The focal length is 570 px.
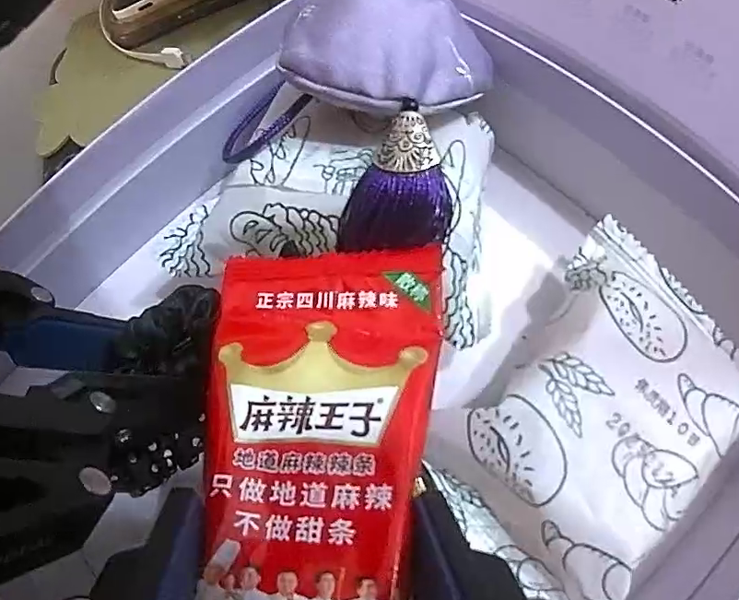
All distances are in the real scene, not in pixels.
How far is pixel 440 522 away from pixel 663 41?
0.17m

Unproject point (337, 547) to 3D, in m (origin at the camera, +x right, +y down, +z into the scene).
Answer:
(-0.005, 0.048, 0.104)

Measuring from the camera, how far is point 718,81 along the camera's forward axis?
0.513 feet

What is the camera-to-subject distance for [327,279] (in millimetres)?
134

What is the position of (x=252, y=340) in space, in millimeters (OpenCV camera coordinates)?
(-27, 9, 128)

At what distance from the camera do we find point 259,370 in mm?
124

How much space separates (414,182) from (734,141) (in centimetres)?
11.4

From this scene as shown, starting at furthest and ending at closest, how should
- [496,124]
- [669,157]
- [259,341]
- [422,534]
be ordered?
1. [496,124]
2. [669,157]
3. [259,341]
4. [422,534]

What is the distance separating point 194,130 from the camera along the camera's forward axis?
0.668 ft

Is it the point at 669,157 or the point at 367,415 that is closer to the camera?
the point at 367,415

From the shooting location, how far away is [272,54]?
0.692 feet

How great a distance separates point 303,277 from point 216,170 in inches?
4.27

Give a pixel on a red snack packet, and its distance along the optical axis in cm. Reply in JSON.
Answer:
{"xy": [314, 437], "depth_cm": 11.5}

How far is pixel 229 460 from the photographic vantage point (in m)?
0.11

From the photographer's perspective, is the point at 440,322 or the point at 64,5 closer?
the point at 440,322

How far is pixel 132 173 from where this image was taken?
0.20 m

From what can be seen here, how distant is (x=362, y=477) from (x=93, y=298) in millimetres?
155

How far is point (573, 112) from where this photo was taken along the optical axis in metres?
0.19
